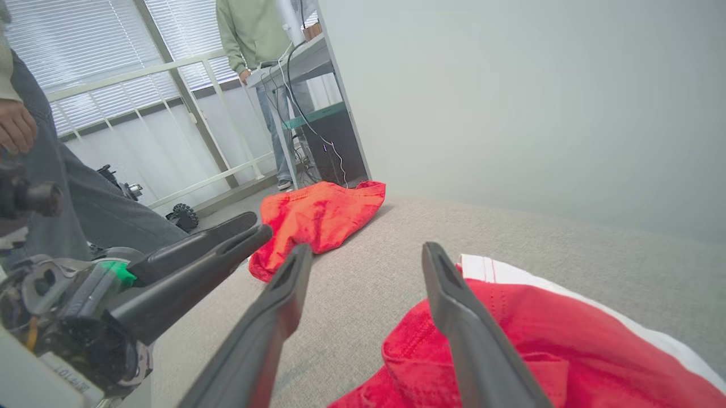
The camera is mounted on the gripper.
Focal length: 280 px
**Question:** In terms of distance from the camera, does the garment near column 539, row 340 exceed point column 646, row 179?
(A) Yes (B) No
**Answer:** B

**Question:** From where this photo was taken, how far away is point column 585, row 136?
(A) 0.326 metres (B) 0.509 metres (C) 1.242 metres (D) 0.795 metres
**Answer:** B

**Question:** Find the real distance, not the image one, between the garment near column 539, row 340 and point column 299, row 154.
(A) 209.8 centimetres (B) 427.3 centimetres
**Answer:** A

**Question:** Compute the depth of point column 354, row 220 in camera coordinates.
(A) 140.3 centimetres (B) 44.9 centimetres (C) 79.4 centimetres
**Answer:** B

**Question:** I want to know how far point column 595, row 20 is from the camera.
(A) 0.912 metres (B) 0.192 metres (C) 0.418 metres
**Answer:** C

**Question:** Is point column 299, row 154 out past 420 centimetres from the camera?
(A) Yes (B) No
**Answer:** B

